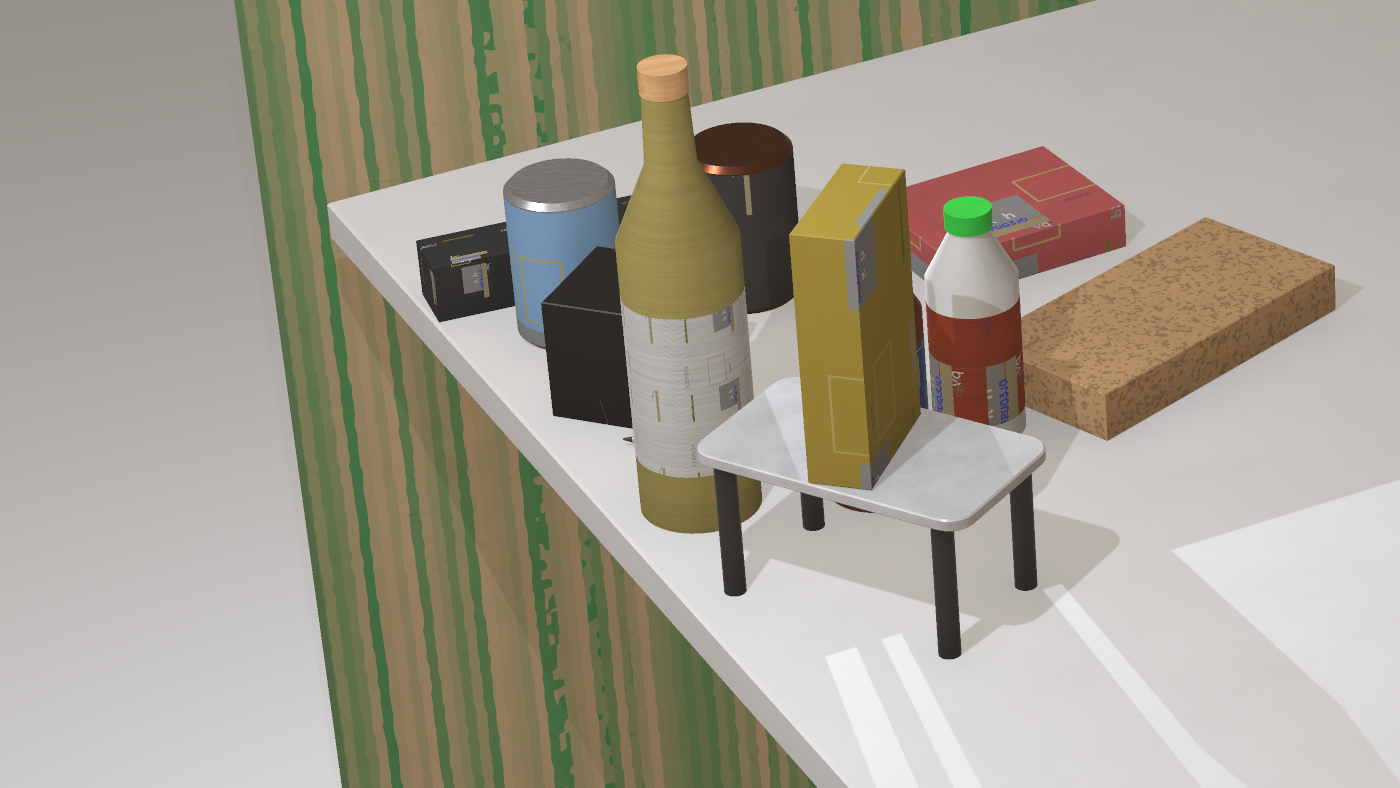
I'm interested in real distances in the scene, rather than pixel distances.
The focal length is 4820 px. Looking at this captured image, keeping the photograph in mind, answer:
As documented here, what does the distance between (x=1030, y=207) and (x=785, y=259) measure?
175 mm

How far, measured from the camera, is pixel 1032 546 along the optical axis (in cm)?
286.5

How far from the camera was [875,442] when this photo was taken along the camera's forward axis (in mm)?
2796

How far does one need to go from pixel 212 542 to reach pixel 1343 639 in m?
2.161

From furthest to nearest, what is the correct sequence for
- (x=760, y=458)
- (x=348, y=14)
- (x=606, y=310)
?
(x=348, y=14) > (x=606, y=310) > (x=760, y=458)

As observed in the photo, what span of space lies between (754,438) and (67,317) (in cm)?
247.8

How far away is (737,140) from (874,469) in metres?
0.452

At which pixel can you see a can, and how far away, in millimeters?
(554, 229), 3136 millimeters

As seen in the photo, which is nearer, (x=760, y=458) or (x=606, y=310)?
(x=760, y=458)

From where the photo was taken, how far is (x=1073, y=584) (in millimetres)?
2879

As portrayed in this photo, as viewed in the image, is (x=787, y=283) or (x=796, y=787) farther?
(x=796, y=787)

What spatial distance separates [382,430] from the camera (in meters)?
3.637

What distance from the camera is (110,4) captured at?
5959 millimetres

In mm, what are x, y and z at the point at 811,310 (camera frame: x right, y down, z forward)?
(64, -48, 2753)

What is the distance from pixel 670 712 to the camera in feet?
12.668

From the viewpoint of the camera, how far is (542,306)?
10.072 feet

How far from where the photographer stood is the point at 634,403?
294.7 centimetres

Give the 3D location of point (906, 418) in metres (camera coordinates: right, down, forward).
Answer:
(0.122, 0.014, 2.847)
